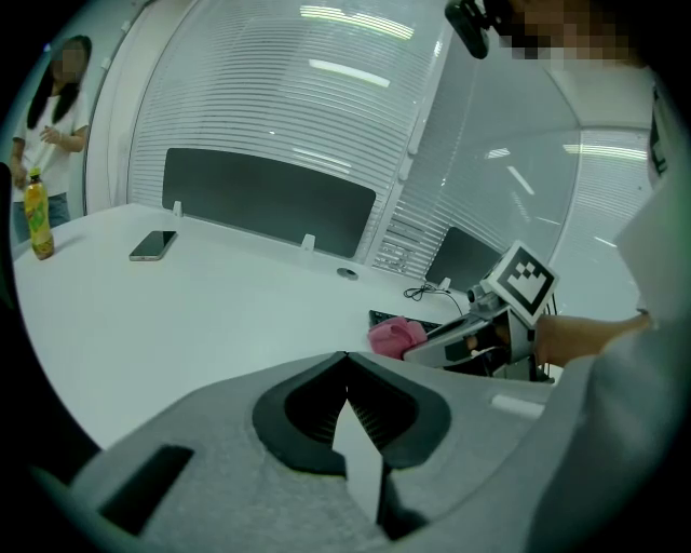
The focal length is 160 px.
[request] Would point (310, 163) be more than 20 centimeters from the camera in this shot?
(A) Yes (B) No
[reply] A
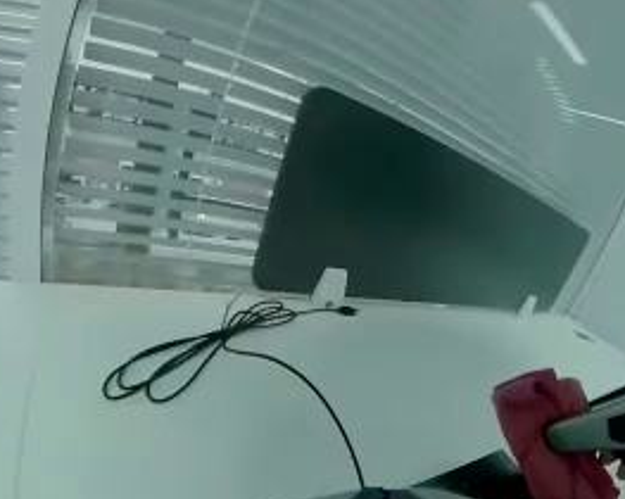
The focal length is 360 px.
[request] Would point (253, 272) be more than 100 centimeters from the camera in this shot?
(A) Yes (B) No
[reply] B
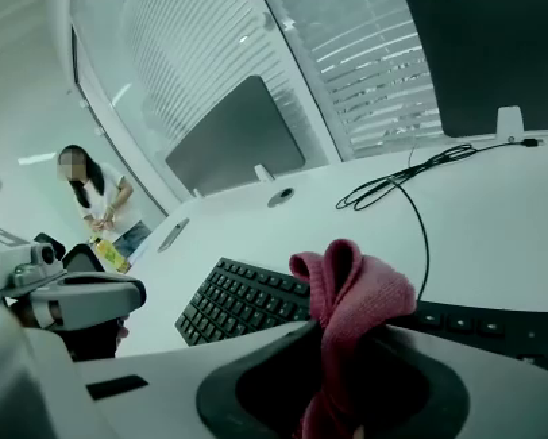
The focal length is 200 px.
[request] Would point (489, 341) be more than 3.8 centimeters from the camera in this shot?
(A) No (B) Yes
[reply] B
